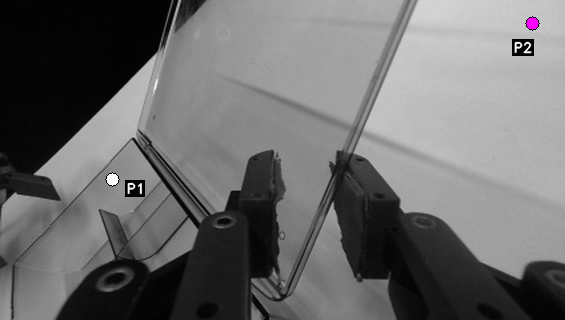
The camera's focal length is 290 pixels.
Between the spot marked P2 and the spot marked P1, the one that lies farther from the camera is the spot marked P1.
